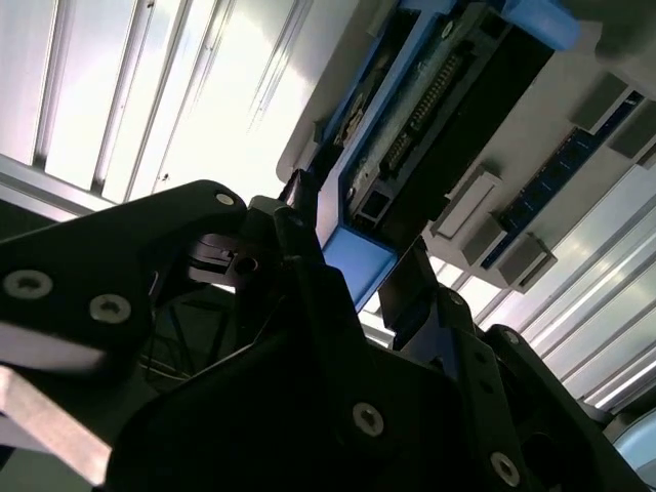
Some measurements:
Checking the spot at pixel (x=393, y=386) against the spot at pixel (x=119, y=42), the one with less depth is the spot at pixel (x=393, y=386).
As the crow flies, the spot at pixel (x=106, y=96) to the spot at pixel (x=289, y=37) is 12.3 cm.
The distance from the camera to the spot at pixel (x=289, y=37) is 23.8 cm.
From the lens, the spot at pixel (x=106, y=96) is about 25.6 cm away.
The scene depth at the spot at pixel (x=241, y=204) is 11.0 cm.
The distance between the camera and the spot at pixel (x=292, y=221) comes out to 11.7 cm.
